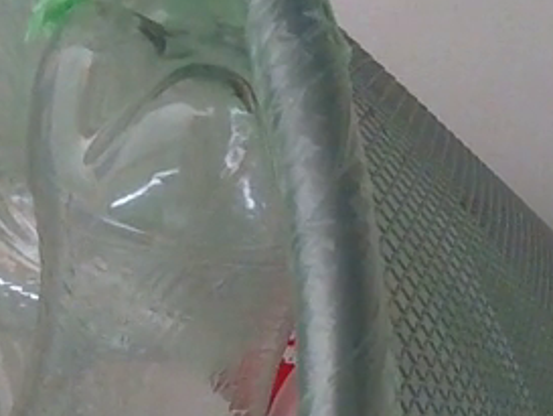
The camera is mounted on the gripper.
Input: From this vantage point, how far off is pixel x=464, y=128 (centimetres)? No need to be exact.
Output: Depth: 39 centimetres.
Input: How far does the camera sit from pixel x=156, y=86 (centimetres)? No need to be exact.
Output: Roughly 13 centimetres.
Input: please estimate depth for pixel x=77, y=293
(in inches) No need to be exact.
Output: Roughly 6 inches from the viewpoint.
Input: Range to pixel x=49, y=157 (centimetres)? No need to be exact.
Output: Roughly 15 centimetres from the viewpoint.
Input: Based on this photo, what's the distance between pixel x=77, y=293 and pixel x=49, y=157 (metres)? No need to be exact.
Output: Best guess: 0.03 metres.
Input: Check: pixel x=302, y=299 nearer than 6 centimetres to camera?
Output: no
